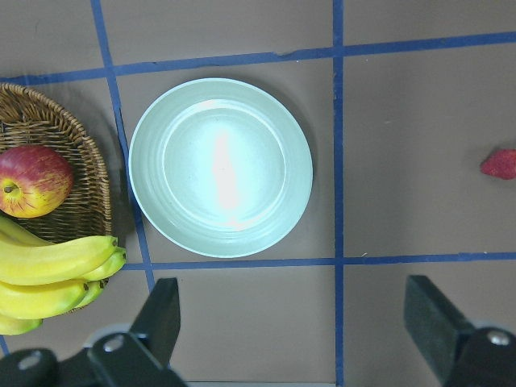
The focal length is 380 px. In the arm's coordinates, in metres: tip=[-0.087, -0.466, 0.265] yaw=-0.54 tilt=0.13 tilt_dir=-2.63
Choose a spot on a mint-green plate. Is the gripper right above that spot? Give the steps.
Mint-green plate: pixel (221, 172)
Where the gripper would land: (295, 154)
Offset right in the image ≈ -0.081 m
Offset up in the image ≈ -0.023 m
Image right, in the arm's axes = (cos(yaw), sin(yaw)) = (cos(-0.54), sin(-0.54)) = (0.858, -0.514)
Image up, in the arm's axes = (-sin(yaw), cos(yaw)) = (0.514, 0.858)
Move = offset right * image right + offset up * image up = -0.081 * (0.858, -0.514) + (-0.023) * (0.514, 0.858) = (-0.081, 0.022) m
Goal = tip + move = (-0.087, -0.466) + (-0.081, 0.022) = (-0.168, -0.444) m
Length of the move = sqrt((-0.081)^2 + 0.022^2) = 0.084 m
Lined up (within 0.02 m)? 0.084 >= 0.02, so no
